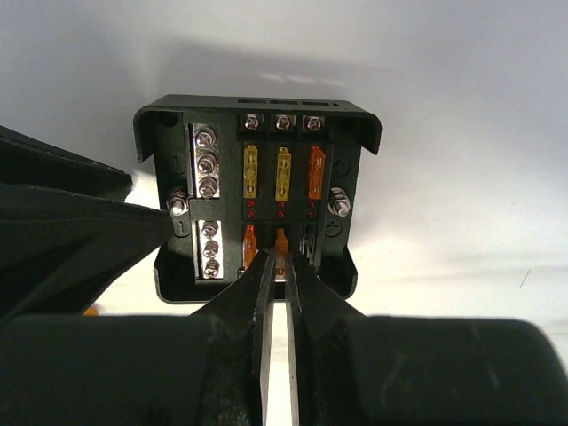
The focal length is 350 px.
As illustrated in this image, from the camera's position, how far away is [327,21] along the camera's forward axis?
14.0 cm

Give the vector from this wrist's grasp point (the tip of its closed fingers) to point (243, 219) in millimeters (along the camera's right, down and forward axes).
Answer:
(-12, -16, -2)

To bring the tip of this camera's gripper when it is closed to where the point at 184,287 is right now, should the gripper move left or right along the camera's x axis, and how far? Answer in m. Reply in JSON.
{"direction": "left", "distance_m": 0.040}

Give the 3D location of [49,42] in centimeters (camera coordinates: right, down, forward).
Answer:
(-9.3, -6.8, 13.5)

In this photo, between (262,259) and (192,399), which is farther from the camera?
(262,259)

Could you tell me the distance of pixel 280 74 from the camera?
0.148 m

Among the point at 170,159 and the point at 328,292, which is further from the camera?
the point at 170,159

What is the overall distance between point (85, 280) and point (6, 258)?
0.099 ft

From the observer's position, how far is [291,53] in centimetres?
14.4

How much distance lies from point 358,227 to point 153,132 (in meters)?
0.109

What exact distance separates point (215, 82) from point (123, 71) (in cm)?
3.7

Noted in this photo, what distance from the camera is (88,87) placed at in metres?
0.143

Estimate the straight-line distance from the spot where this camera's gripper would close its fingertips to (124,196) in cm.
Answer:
7.6

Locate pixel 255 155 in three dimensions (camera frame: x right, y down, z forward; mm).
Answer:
(-12, -23, 133)

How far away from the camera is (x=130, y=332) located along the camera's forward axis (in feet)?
0.107

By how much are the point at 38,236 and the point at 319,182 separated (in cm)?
9.4

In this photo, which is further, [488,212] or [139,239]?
[488,212]

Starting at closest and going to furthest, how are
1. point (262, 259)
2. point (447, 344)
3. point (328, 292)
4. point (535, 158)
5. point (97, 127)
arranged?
point (447, 344)
point (328, 292)
point (262, 259)
point (97, 127)
point (535, 158)

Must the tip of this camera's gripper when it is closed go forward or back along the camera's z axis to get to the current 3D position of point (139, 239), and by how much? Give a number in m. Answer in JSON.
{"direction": "back", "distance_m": 0.019}

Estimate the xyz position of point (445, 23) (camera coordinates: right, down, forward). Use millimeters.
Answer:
(67, -80, 144)

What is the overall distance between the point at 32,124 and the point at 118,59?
4.8 cm

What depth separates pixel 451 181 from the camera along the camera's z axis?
0.580 ft

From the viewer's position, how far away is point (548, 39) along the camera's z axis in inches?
5.92

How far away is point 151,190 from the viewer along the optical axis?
0.165m

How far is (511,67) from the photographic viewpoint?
0.506 ft

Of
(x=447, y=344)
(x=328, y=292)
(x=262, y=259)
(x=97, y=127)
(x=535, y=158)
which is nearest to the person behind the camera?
(x=447, y=344)

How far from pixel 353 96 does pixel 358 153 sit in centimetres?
2.8
